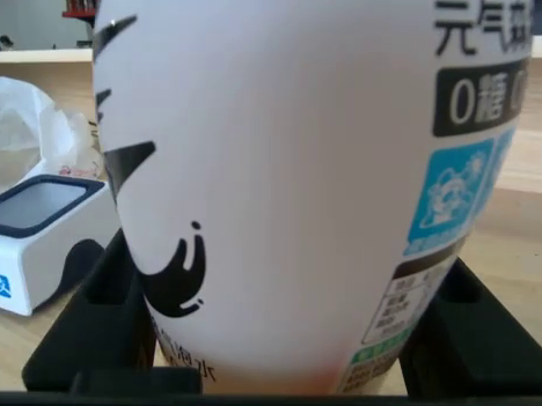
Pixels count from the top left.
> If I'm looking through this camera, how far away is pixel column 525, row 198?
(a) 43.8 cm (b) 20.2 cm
(a) 43.8 cm
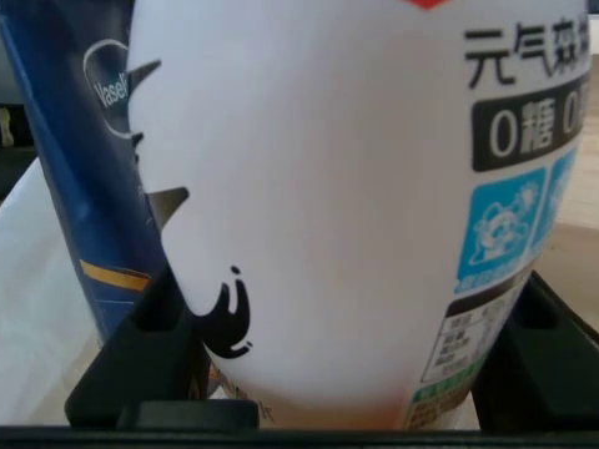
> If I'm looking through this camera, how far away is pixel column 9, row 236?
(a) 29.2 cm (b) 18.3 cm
(b) 18.3 cm
